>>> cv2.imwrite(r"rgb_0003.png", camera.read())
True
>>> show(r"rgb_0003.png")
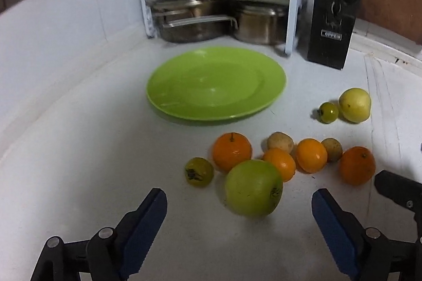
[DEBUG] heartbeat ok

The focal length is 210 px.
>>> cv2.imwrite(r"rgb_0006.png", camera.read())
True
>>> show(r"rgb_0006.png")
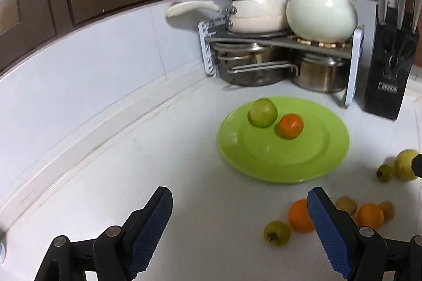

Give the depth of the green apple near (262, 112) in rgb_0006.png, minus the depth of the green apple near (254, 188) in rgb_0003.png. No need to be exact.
20 cm.

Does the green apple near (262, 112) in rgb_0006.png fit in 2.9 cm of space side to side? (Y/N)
N.

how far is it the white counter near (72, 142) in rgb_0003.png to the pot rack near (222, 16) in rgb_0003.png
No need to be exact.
41 cm.

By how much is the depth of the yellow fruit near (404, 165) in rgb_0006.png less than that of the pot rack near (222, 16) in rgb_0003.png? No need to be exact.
20 cm.

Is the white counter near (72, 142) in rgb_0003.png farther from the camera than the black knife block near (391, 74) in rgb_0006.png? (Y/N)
N.

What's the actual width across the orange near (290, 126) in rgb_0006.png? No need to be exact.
4 cm.

